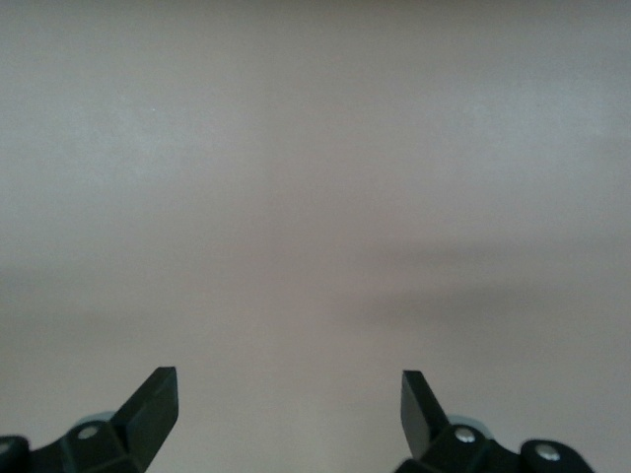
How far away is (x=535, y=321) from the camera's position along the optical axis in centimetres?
59.2

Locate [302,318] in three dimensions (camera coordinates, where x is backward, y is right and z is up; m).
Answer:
(-0.574, -0.024, -0.121)

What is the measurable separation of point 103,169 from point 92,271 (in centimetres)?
14.7

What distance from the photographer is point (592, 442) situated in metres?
0.634

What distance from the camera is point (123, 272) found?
54.9 centimetres

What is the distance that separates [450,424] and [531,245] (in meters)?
0.540

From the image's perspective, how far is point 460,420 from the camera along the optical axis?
24.18 inches

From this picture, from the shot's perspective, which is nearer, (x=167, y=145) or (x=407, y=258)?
(x=167, y=145)

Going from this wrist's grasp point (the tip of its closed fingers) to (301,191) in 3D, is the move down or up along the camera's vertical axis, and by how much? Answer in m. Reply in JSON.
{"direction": "up", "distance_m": 0.125}

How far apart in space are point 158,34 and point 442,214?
1.506ft

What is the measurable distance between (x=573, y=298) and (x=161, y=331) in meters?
0.633

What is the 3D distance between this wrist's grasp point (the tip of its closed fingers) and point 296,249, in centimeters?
39.5

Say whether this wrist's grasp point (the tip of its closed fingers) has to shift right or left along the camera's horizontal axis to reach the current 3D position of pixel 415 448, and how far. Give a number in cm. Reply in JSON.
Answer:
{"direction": "right", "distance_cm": 4.3}

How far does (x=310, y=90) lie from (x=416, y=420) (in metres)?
0.475

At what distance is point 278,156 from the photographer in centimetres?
53.2

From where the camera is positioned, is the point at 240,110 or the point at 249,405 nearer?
the point at 240,110

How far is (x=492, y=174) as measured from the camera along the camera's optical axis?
55.0 cm

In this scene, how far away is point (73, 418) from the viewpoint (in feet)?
1.914

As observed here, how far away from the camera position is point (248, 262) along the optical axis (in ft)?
1.823

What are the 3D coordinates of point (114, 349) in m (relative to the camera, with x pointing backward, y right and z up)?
(-0.568, -0.305, -0.167)

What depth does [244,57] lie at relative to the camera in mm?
507

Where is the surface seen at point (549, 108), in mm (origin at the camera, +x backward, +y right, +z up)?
(-538, 330, 184)

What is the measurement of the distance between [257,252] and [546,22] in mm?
513

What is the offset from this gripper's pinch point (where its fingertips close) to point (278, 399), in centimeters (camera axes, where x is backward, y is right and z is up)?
(-43.1, -5.1, -19.3)

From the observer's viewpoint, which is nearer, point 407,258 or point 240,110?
point 240,110
